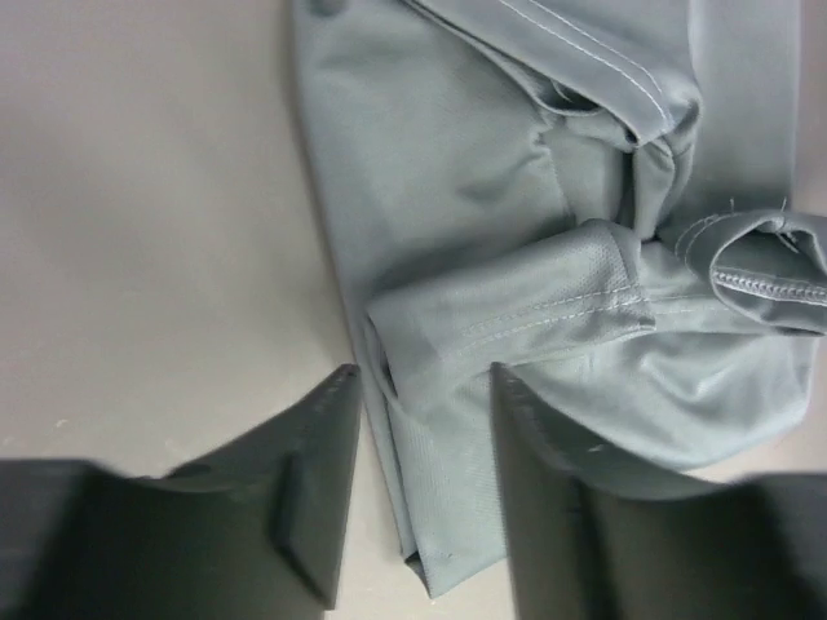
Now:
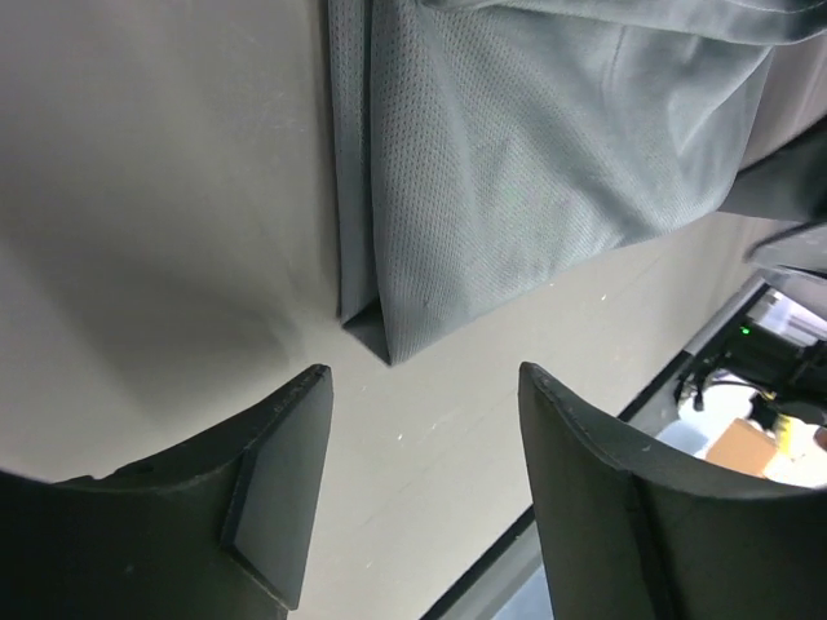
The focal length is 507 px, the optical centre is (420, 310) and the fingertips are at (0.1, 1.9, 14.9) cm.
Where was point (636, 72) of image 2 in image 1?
[618, 361]
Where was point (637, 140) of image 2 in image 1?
[636, 406]
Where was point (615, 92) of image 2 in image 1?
[598, 382]
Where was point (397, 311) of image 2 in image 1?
[430, 558]
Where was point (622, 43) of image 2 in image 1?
[595, 349]
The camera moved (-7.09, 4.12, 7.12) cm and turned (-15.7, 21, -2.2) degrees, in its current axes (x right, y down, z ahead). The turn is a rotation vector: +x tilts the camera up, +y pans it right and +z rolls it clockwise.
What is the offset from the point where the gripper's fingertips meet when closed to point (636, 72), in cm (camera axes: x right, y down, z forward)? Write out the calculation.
In image 1: (618, 361)
Lens distortion: small
With the camera's turn undone = (618, 361) rotated by (15.7, -21, 2.2) degrees = (423, 224)
Disparity in x = 423 - 636 = -213 px
Pixels from centre = 423 - 420 = 3 px
Depth = (focal length * move right - pixels from centre * move ahead) / disparity = (507 * (-7.09) - 3 * 7.12) / (-213) = (-3594.63 - 21.36) / (-213) = -3615.99 / (-213) = 17.0 cm
Right of the camera = (x - centre x) * depth / focal length = (636 - 420) * 17.0 / 507 = 7.2 cm
Down from the camera = (y - centre y) * depth / focal length = (72 - 310) * 17.0 / 507 = -8.0 cm
Offset = (right, down, depth) - fingertips = (7.2, -8.0, 17.0) - (0.1, 1.9, 14.9) = (7.1, -9.9, 2.1) cm
Would closing now pinch that exact spot? no
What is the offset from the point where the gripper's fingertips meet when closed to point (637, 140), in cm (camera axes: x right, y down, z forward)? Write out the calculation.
In image 1: (636, 406)
Lens distortion: small
With the camera's turn undone = (636, 406) rotated by (15.7, -21, 2.2) degrees = (435, 266)
Disparity in x = 435 - 637 = -202 px
Pixels from centre = 435 - 420 = 15 px
Depth = (focal length * move right - pixels from centre * move ahead) / disparity = (507 * (-7.09) - 15 * 7.12) / (-202) = (-3594.63 - 106.8) / (-202) = -3701.43 / (-202) = 18.3 cm
Right of the camera = (x - centre x) * depth / focal length = (637 - 420) * 18.3 / 507 = 7.8 cm
Down from the camera = (y - centre y) * depth / focal length = (140 - 310) * 18.3 / 507 = -6.1 cm
Offset = (right, down, depth) - fingertips = (7.8, -6.1, 18.3) - (0.1, 1.9, 14.9) = (7.7, -8.0, 3.4) cm
Would closing now pinch that exact spot? no
